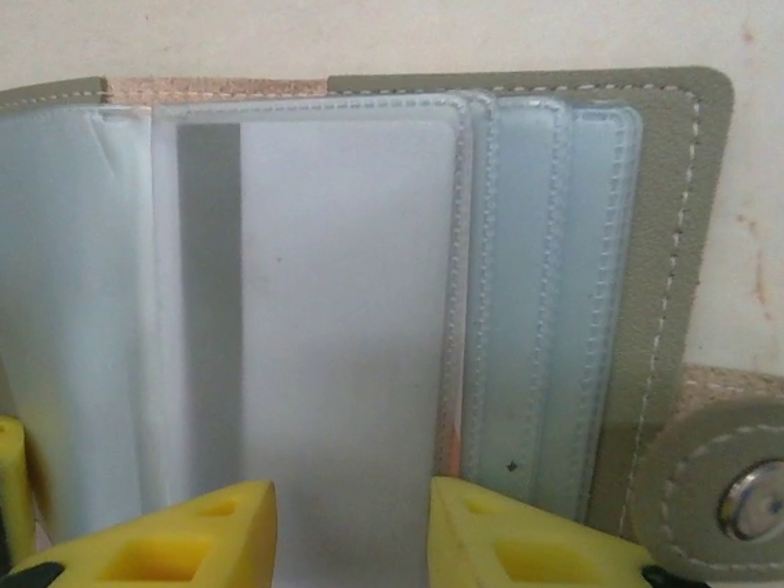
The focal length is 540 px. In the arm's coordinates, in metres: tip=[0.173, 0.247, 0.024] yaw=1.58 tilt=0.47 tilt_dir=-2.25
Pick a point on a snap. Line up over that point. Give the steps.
Snap: at (752, 501)
Spot straight below the gripper: (362, 492)
Error right in the picture ≈ 0.054 m
Error up in the picture ≈ 0.017 m
Picture right, in the arm's axes = (cos(yaw), sin(yaw)) = (cos(1.58), sin(1.58)) = (-0.009, 1.000)
Picture up, in the arm's axes = (-sin(yaw), cos(yaw)) = (-1.000, -0.009)
Move = error right × picture right + error up × picture up = 0.054 × (-0.009, 1.000) + 0.017 × (-1.000, -0.009) = (-0.017, 0.054) m
New position = tip + move = (0.173, 0.247) + (-0.017, 0.054) = (0.156, 0.301) m
Distance to move = √((-0.017)² + 0.054²) = 0.057 m
Lined up already (within 0.02 m)? 0.057 ≥ 0.02, so no
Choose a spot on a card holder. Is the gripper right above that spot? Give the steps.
Card holder: at (677, 260)
Spot straight below the gripper: (362, 492)
Error right in the picture ≈ 0.046 m
Error up in the picture ≈ 0.044 m
Picture right, in the arm's axes = (cos(yaw), sin(yaw)) = (cos(1.58), sin(1.58)) = (-0.009, 1.000)
Picture up, in the arm's axes = (-sin(yaw), cos(yaw)) = (-1.000, -0.009)
Move = error right × picture right + error up × picture up = 0.046 × (-0.009, 1.000) + 0.044 × (-1.000, -0.009) = (-0.044, 0.046) m
New position = tip + move = (0.173, 0.247) + (-0.044, 0.046) = (0.129, 0.293) m
Distance to move = √((-0.044)² + 0.046²) = 0.064 m
Lined up (within 0.02 m)? 0.064 ≥ 0.02, so no
